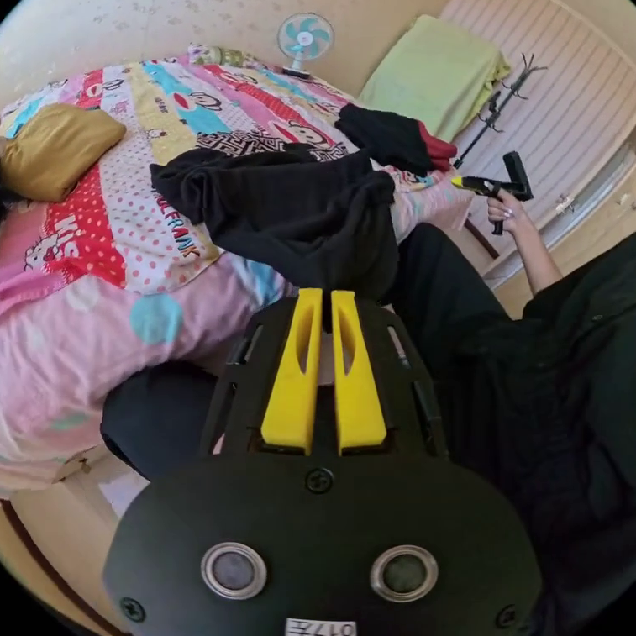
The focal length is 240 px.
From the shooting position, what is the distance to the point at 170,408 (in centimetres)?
24.7

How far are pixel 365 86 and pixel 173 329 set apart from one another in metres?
2.896

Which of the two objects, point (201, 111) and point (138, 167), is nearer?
point (138, 167)

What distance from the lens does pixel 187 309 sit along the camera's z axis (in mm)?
297

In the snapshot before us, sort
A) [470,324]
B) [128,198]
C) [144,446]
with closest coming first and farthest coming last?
[144,446], [128,198], [470,324]

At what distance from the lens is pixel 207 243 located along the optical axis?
0.318 meters

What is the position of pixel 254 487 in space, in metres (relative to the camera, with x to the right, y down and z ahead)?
(-0.016, 0.041, 0.048)

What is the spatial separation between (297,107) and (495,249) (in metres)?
2.703

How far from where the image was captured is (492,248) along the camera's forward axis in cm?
229.6

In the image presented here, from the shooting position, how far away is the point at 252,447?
63 mm

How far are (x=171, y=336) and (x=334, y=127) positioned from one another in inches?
39.31

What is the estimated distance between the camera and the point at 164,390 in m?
0.263

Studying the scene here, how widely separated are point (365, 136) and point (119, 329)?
3.153 feet

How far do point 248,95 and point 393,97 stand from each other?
1.870m

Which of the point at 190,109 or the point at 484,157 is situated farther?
the point at 484,157

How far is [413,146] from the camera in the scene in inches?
29.38

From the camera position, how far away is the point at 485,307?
482mm

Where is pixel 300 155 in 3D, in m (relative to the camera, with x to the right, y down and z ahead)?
(-0.049, -0.398, 0.501)

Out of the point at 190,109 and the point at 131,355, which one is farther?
the point at 190,109

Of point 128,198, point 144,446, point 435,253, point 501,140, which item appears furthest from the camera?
point 501,140

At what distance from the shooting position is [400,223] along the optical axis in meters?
0.613

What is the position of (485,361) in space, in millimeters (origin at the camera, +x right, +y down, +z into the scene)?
(253, 72, 306)

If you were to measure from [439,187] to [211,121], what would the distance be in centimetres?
91.4
